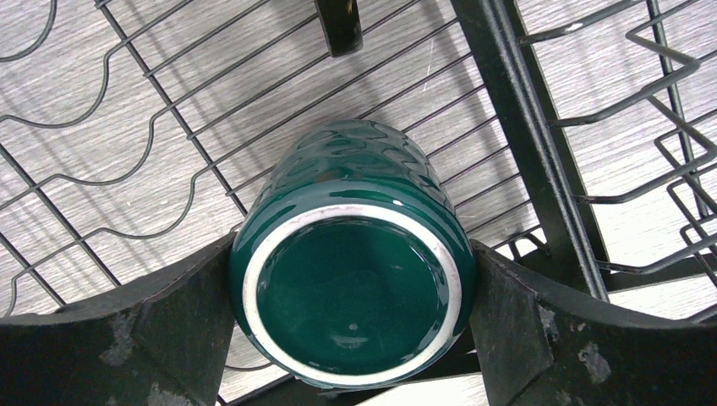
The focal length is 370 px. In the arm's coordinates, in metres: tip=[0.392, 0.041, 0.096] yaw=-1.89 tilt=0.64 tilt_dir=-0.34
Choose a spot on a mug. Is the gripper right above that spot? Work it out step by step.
Mug: pixel (352, 264)
Going straight down, the gripper lands at: (353, 245)
Offset right in the picture ≈ 0.000 m
Offset up in the picture ≈ 0.007 m (as if seen from straight overhead; perspective puts the point's pixel below the landing spot)
Picture right, in the arm's axes = (cos(yaw), sin(yaw)) = (cos(-1.89), sin(-1.89)) = (-0.314, -0.949)
Picture up, in the arm's axes = (-sin(yaw), cos(yaw)) = (0.949, -0.314)
Move = offset right × picture right + offset up × picture up = 0.000 × (-0.314, -0.949) + 0.007 × (0.949, -0.314) = (0.007, -0.002) m
New position = tip + move = (0.392, 0.041) + (0.007, -0.002) = (0.399, 0.039) m
Distance to move = √(0.007² + (-0.002)²) = 0.007 m
Lined up (within 0.02 m)? 0.007 < 0.02, so yes
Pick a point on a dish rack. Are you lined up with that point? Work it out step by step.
Dish rack: pixel (568, 257)
Going straight down, the gripper lands at: (353, 245)
Offset right in the picture ≈ 0.065 m
Offset up in the picture ≈ 0.011 m (as if seen from straight overhead; perspective puts the point's pixel below the landing spot)
Picture right, in the arm's axes = (cos(yaw), sin(yaw)) = (cos(-1.89), sin(-1.89)) = (-0.314, -0.949)
Picture up, in the arm's axes = (-sin(yaw), cos(yaw)) = (0.949, -0.314)
Move = offset right × picture right + offset up × picture up = 0.065 × (-0.314, -0.949) + 0.011 × (0.949, -0.314) = (-0.010, -0.065) m
New position = tip + move = (0.392, 0.041) + (-0.010, -0.065) = (0.382, -0.024) m
Distance to move = √((-0.010)² + (-0.065)²) = 0.066 m
Lined up (within 0.02 m)? 0.066 ≥ 0.02, so no
